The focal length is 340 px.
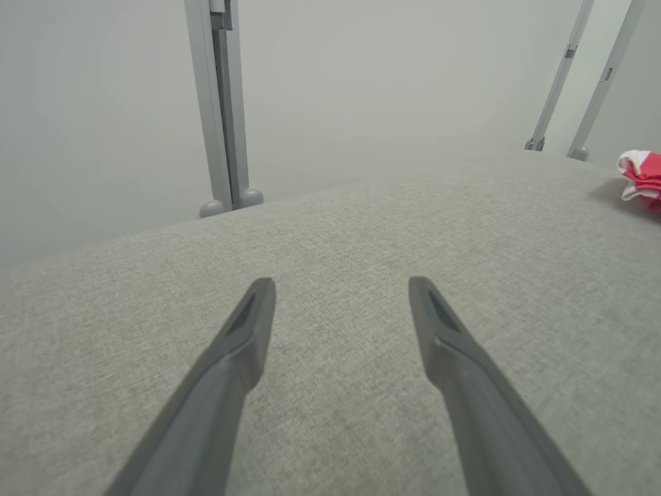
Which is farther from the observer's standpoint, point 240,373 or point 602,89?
point 602,89

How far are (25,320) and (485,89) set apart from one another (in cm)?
93.7

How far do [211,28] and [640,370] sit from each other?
539 mm

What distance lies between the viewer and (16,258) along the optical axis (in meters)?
0.426

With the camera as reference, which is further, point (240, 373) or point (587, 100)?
point (587, 100)

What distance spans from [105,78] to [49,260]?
293mm

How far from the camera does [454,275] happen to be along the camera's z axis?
0.183 meters

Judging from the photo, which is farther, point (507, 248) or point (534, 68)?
point (534, 68)

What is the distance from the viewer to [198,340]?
0.140m

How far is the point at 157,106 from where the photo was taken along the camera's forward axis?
44.4 centimetres

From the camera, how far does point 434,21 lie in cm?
63.4

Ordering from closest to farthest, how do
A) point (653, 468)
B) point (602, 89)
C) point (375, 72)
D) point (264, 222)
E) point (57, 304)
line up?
point (653, 468)
point (57, 304)
point (264, 222)
point (375, 72)
point (602, 89)

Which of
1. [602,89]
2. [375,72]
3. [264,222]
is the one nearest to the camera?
[264,222]

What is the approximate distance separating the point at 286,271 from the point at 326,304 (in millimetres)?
36

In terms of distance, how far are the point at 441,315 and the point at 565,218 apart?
23.3 cm

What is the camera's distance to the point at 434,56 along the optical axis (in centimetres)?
67.6

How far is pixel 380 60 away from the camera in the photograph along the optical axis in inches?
24.03

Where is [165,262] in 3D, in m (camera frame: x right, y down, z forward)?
(-0.094, 0.009, 0.197)

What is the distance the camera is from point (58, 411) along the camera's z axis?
11.2 centimetres

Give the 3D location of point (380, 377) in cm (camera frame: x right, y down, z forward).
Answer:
(1.9, 4.9, 12.5)

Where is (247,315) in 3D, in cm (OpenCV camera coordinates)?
(-2.1, 1.7, 8.7)

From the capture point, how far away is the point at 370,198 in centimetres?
29.0

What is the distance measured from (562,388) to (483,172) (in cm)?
29.0
